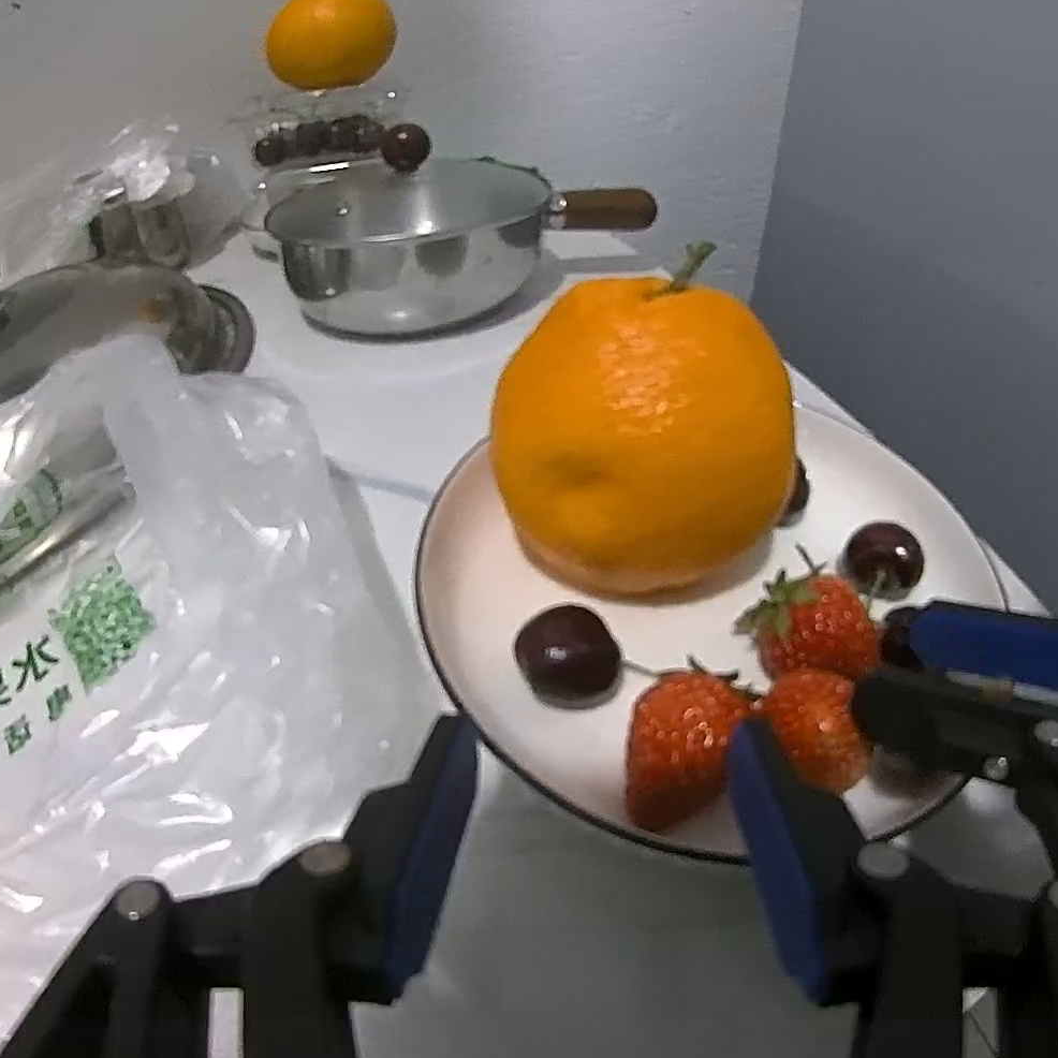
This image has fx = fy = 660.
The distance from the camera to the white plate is 0.198 meters.
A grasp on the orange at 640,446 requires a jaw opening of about 0.085 meters.
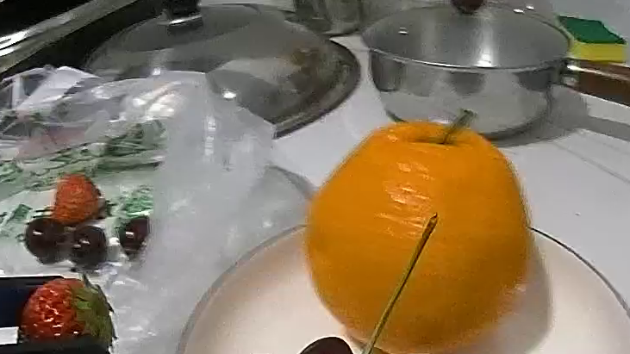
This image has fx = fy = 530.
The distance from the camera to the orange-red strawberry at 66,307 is 0.154 meters.
